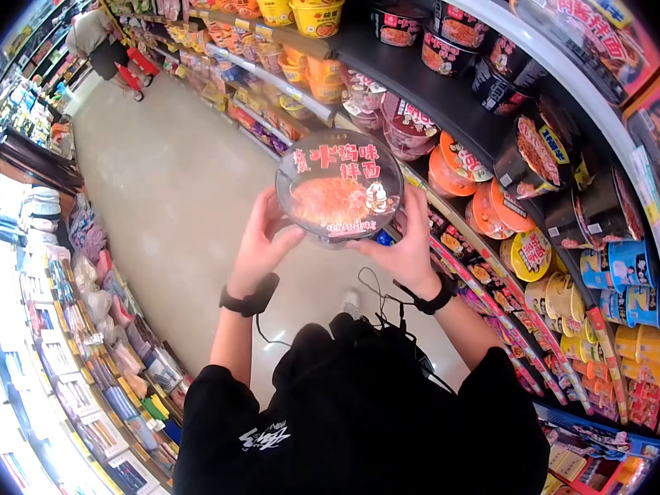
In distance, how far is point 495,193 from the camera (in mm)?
447

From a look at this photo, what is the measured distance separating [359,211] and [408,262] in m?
0.09

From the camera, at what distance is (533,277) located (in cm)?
51.4

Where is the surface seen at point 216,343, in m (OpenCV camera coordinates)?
(-0.169, 0.144, 0.333)

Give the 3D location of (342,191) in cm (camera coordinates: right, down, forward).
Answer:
(1.4, -6.3, 28.0)

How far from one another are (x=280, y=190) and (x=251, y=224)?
68 mm

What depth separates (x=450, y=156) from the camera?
46.3 cm

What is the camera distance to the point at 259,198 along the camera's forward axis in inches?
12.47

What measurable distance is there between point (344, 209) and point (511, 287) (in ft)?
2.20

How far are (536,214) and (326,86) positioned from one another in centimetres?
61.9

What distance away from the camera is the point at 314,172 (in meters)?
0.29

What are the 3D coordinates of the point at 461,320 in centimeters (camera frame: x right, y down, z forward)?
(18.5, 10.2, 31.2)

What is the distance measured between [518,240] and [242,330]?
0.66 meters

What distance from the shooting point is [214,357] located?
332mm

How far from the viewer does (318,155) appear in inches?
11.49

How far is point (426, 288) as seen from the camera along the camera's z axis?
314 millimetres

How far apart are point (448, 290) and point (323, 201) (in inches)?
8.00

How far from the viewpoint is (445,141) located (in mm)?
459
